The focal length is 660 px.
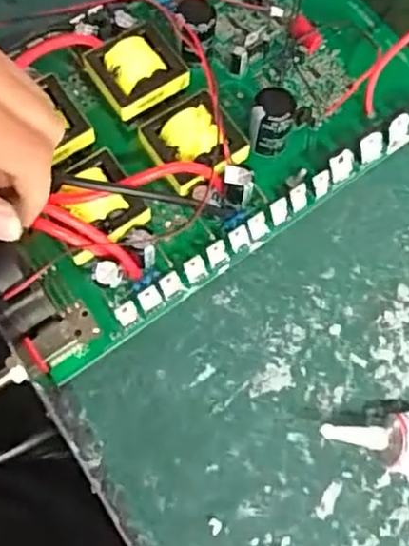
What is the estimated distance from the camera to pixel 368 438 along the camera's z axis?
34.5cm

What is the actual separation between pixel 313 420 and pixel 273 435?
0.074 ft

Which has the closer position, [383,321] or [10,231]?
[10,231]

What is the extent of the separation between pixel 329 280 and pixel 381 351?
47 millimetres

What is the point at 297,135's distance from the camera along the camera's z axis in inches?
15.51

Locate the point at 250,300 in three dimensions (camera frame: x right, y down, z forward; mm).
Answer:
(26, 13, 377)

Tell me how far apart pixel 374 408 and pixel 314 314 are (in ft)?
0.188

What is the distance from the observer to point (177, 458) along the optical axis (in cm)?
35.9

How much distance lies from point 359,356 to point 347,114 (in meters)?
0.147

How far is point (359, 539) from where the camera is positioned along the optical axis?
351 mm

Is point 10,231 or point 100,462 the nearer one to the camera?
point 10,231

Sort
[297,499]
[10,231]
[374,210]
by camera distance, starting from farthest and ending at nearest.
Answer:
[374,210]
[297,499]
[10,231]

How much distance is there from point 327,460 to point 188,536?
78 millimetres

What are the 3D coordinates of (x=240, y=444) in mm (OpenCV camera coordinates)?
(19, 86, 360)

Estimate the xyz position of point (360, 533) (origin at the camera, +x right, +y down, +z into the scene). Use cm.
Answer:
(7.8, 12.6, 35.2)

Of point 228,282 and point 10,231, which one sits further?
point 228,282

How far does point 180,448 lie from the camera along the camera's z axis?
36.0cm

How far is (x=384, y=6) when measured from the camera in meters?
0.447

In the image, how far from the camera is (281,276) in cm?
38.1

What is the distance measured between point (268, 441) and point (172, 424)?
51 mm

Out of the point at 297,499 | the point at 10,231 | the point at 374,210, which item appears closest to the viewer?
the point at 10,231

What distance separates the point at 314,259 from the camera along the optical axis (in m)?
0.383

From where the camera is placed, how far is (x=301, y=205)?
0.376 m
